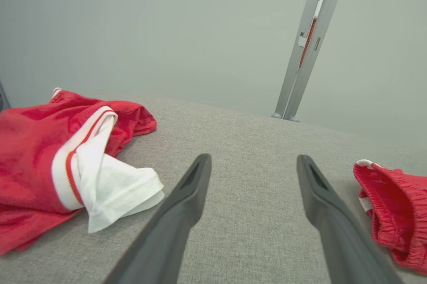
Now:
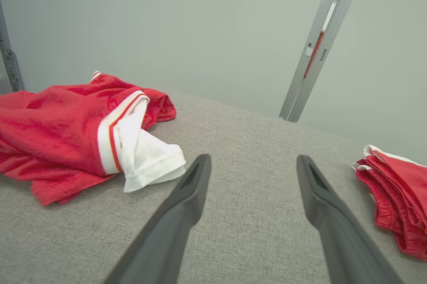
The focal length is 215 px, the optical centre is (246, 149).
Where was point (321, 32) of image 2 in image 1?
[314, 19]
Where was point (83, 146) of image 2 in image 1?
[35, 183]
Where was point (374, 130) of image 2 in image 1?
[376, 119]
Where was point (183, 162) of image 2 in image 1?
[160, 187]
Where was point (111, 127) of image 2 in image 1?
[70, 154]
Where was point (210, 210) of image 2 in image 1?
[195, 242]
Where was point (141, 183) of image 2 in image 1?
[109, 219]
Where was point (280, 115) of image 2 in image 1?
[276, 111]
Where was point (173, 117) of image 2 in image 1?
[153, 129]
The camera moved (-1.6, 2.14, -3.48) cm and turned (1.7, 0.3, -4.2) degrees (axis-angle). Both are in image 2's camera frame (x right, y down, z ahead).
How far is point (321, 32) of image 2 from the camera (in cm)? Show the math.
In image 1: (314, 19)
Lens distortion: small
Corrected for the turn = (314, 19) rotated by (-1.7, -0.3, 4.2) degrees = (321, 33)
Disparity in y = 33 − 32 = 1 px, too small to triangulate
Estimated depth ≈ 64.5 cm
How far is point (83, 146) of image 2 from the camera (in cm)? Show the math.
In image 1: (35, 183)
Lens distortion: too large to triangulate
Estimated depth ≈ 18.8 cm
